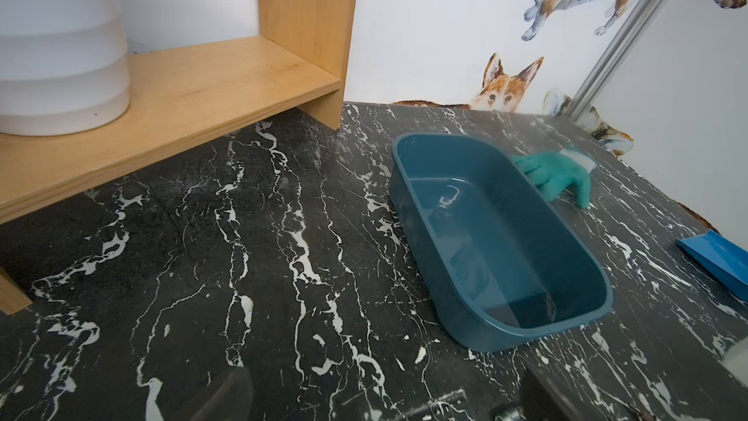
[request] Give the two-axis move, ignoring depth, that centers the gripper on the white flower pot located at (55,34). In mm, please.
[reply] left by 195 mm, up by 102 mm
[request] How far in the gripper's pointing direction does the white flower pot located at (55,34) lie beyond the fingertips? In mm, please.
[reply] 134 mm
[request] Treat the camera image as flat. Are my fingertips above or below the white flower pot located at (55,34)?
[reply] below
